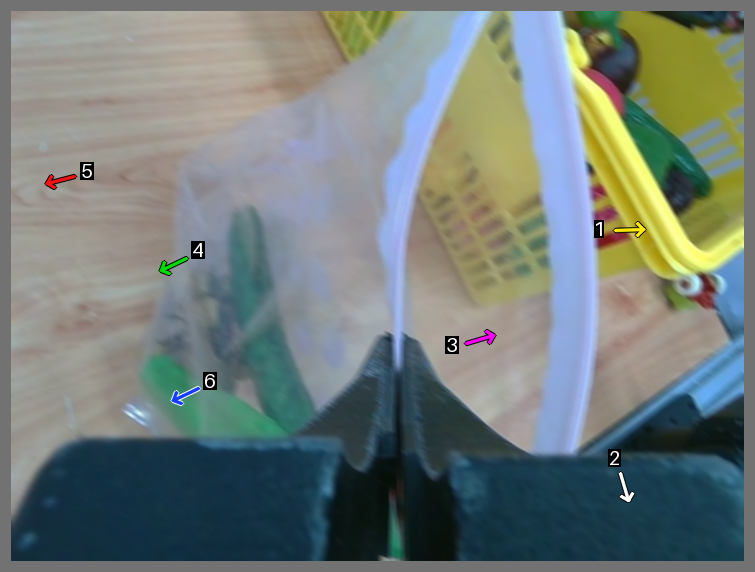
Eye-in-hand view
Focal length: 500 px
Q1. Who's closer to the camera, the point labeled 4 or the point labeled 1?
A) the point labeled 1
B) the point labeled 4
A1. A

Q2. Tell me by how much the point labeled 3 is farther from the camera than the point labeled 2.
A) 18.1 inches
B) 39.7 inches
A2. A

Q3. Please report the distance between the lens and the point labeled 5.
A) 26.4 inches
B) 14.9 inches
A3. B

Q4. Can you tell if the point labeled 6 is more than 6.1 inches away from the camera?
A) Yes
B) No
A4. A

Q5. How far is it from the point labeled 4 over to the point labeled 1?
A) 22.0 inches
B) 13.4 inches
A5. B

